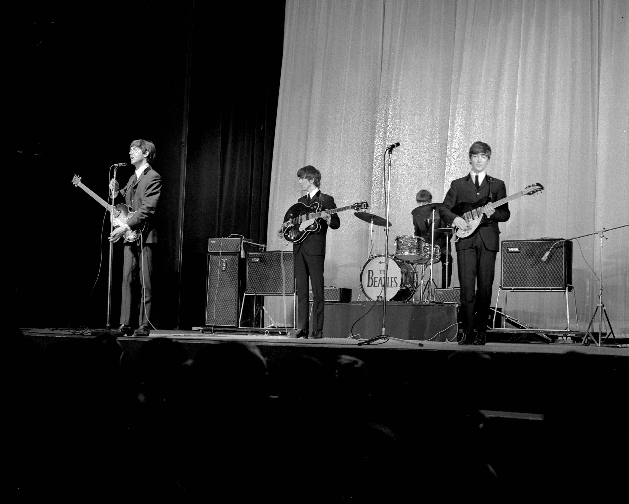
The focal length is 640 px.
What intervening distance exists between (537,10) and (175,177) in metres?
4.64

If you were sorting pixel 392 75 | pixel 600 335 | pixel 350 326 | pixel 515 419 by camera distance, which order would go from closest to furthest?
pixel 515 419 → pixel 600 335 → pixel 350 326 → pixel 392 75

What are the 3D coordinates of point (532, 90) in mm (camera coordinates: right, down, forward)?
(2452, -1813, 7238)

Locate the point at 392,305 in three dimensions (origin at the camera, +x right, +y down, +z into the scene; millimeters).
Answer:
(729, 499, 6055)

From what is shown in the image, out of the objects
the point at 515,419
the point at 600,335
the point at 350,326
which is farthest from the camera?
the point at 350,326

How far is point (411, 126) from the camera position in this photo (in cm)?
791

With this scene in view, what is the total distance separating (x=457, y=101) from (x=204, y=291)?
12.7ft

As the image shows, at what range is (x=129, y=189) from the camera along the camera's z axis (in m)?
5.52

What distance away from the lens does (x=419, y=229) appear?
281 inches

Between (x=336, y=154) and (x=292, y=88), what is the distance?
3.81ft

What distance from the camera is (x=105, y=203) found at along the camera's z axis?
5398 millimetres

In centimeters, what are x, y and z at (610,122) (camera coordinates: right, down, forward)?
(313, -137, 682)

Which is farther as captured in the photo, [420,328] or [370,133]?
[370,133]

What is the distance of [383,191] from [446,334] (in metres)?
2.82

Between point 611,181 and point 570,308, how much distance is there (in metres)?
1.39

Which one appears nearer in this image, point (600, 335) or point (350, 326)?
point (600, 335)

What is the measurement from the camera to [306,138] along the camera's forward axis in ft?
28.2

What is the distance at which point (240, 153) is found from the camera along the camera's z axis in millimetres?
8523

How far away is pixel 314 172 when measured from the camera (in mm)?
5758

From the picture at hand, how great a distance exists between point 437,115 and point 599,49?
6.17 ft

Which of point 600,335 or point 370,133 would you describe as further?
point 370,133

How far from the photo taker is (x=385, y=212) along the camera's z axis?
5859 mm

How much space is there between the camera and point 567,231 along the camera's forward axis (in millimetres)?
6934
